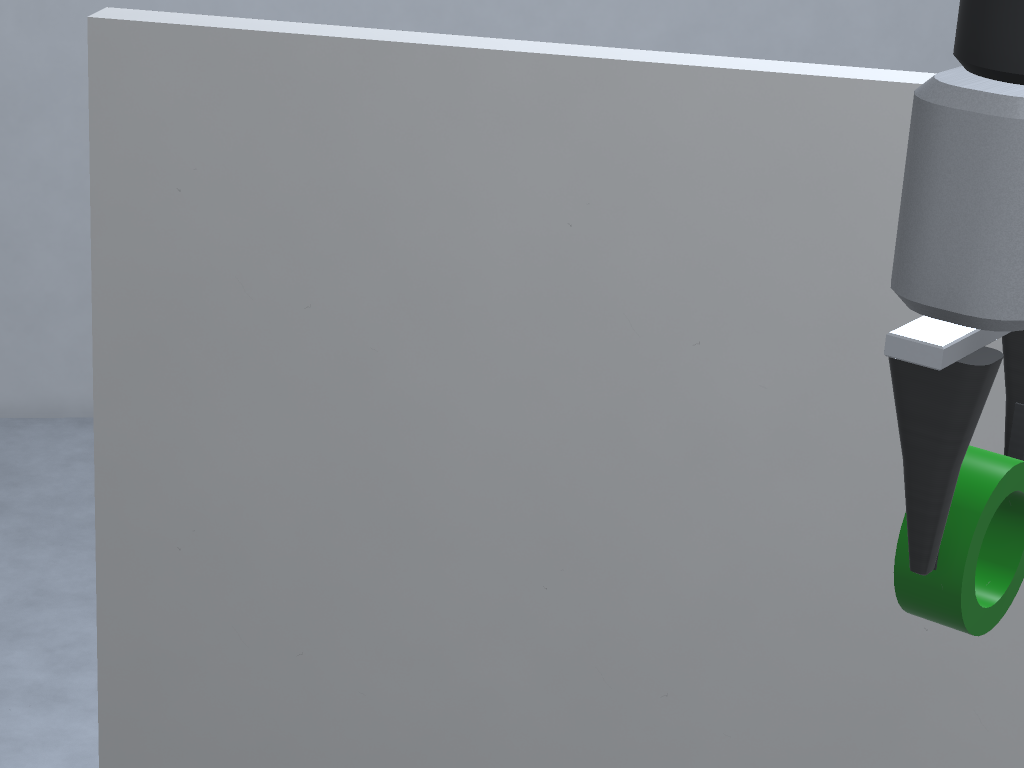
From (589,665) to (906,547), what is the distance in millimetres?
221

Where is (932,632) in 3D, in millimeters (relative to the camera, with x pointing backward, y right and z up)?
(-701, 145, -85)

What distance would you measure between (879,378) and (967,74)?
199 mm

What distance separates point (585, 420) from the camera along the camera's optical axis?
692 mm

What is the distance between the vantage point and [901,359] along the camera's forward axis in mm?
480

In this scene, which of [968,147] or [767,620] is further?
[767,620]

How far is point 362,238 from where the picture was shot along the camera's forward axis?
26.79 inches

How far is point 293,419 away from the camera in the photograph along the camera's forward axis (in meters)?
0.706

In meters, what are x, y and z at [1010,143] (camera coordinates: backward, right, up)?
(-0.466, 0.114, 0.055)

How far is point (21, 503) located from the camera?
2.711m

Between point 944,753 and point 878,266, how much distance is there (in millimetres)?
180

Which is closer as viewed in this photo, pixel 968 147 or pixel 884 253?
pixel 968 147

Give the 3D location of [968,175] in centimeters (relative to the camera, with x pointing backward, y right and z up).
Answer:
(-47.3, 10.6, 4.8)

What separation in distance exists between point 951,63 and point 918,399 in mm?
2651

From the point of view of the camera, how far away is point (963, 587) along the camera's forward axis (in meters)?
0.516

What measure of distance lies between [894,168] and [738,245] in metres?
0.056

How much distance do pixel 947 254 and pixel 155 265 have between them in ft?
1.012

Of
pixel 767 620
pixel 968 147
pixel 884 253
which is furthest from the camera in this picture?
pixel 767 620

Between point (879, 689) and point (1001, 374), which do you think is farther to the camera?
point (879, 689)

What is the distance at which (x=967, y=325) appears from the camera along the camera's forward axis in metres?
0.487

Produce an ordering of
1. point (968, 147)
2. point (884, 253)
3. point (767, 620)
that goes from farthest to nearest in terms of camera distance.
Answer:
point (767, 620), point (884, 253), point (968, 147)

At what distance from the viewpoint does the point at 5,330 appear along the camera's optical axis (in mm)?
2950

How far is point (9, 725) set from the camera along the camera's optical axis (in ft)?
7.115
